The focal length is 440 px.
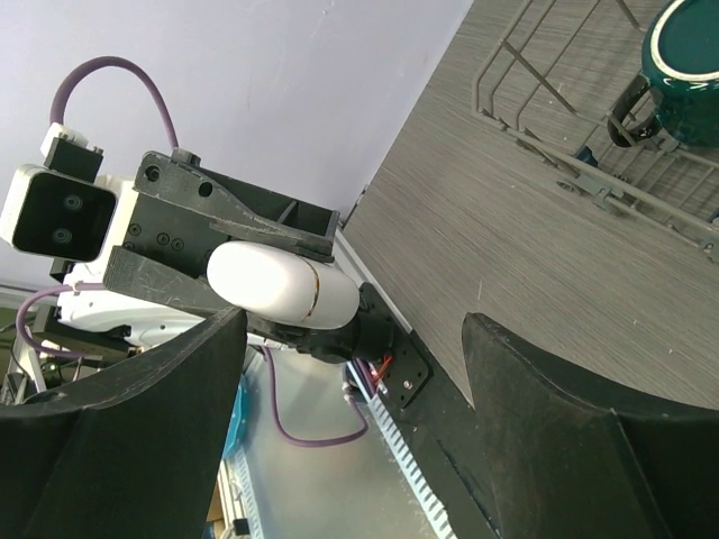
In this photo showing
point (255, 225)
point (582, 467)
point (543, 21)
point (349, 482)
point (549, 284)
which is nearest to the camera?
point (582, 467)

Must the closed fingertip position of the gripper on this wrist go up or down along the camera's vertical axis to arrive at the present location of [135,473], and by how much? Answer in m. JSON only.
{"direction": "down", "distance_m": 0.017}

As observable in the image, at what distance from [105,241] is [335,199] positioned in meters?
0.592

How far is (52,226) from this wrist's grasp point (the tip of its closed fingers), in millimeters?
171

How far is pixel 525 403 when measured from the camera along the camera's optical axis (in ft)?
0.301

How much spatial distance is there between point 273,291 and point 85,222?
15.0 centimetres

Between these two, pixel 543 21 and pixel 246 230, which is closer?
pixel 246 230

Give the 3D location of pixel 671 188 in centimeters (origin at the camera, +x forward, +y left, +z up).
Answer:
(36.8, -26.2, 6.8)

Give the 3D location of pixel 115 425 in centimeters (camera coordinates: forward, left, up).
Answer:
(6.9, 3.9, -2.5)

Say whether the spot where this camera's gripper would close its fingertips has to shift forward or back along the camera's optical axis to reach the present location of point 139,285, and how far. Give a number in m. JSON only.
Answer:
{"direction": "forward", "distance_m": 0.059}

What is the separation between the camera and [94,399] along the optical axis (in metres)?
0.070

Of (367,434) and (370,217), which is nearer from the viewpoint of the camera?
(367,434)

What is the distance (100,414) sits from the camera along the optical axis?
64mm

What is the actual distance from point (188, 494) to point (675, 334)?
376mm

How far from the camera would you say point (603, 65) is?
44.8 cm

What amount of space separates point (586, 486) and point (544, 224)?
42.9 centimetres

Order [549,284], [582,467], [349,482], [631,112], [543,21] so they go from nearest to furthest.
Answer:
[582,467]
[631,112]
[549,284]
[543,21]
[349,482]

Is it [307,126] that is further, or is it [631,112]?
[307,126]

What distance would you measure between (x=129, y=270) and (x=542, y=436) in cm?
19.7

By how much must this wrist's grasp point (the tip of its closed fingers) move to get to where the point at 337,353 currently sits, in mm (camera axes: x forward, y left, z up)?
(371, 25, -81)

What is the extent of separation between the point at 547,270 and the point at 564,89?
0.205 m

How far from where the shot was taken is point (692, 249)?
1.140 ft

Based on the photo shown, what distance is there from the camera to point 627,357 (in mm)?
366

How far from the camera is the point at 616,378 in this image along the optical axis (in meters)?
0.369

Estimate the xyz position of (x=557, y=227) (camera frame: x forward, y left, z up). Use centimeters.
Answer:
(44.6, -20.0, 4.2)

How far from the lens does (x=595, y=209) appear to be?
0.419m

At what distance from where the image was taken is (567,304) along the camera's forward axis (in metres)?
0.418
